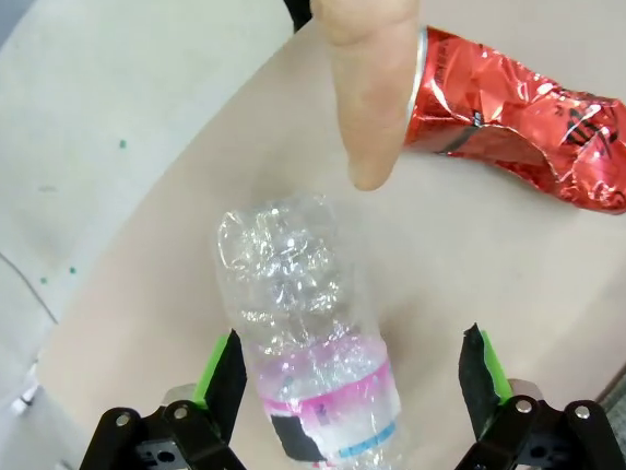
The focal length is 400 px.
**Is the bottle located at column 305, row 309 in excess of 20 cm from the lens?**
no

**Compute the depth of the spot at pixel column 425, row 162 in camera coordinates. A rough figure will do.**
18 cm

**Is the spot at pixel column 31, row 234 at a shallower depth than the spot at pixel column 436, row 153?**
no

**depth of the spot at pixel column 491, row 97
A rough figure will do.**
13 cm

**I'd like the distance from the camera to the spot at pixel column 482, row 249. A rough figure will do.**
18 cm

